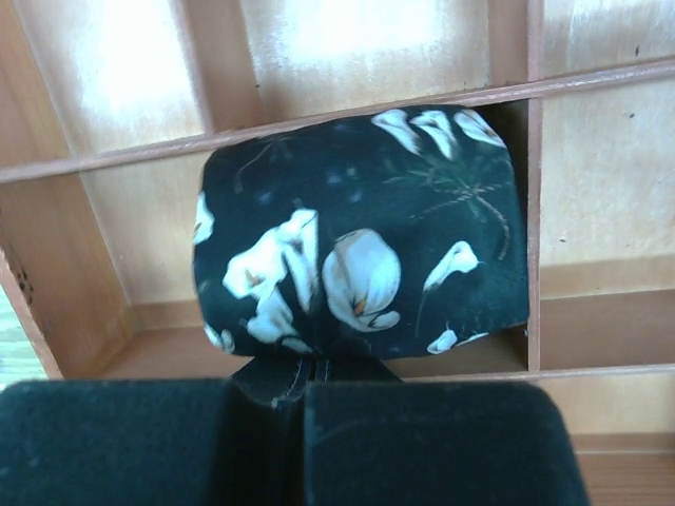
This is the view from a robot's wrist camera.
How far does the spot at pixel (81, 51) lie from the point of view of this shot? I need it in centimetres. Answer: about 15.4 cm
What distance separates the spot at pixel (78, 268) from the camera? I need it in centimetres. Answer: about 16.1 cm
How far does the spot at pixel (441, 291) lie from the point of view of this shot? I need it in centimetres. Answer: about 9.3 cm
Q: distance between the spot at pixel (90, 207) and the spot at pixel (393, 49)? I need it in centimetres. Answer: about 14.1 cm
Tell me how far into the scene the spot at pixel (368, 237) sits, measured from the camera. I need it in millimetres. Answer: about 89 mm
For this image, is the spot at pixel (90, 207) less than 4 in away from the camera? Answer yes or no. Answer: no
